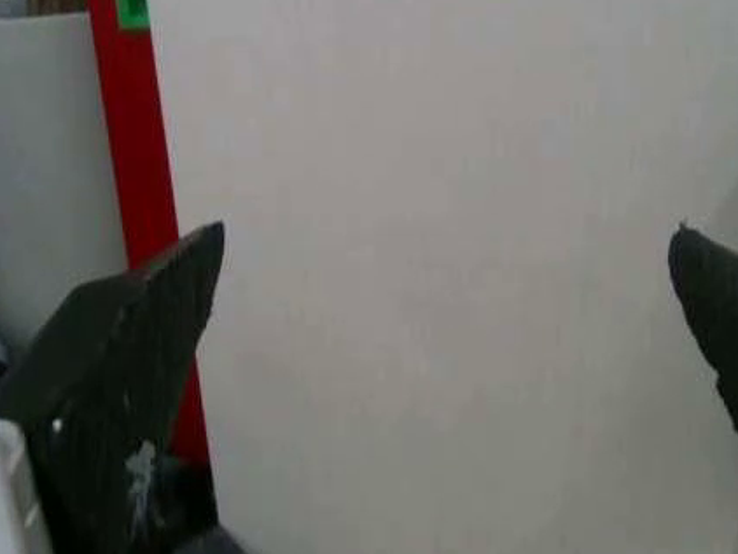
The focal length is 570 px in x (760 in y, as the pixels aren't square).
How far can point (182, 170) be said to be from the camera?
1.623 feet

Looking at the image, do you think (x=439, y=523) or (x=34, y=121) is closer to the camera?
(x=439, y=523)

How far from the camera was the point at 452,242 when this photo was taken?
451mm

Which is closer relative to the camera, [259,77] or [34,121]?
[259,77]

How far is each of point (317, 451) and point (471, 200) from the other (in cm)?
23.8

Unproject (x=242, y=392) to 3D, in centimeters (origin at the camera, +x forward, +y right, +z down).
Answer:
(54.9, -11.9, 8.1)

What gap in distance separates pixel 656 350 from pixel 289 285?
0.303 meters

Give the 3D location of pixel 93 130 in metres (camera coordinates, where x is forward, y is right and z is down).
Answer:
(0.735, -0.349, -0.141)

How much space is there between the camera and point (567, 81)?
0.394 m

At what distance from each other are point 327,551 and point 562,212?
1.130 feet

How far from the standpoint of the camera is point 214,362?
0.547 m

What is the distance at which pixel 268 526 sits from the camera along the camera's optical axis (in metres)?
0.591

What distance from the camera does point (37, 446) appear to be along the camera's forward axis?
0.248 ft

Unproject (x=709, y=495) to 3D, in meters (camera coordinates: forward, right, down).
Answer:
(0.458, 0.281, 0.135)

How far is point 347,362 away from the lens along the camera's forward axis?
50.9 cm

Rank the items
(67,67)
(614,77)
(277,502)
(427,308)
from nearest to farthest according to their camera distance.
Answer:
(614,77) < (427,308) < (277,502) < (67,67)

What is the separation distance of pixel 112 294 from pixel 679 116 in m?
0.394

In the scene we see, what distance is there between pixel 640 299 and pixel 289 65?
0.995ft

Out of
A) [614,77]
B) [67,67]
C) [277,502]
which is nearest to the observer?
[614,77]

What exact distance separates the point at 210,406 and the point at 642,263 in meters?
0.400

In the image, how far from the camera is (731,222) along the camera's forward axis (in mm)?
392

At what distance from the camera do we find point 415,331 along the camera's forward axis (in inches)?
19.01

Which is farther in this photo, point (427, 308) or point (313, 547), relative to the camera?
point (313, 547)
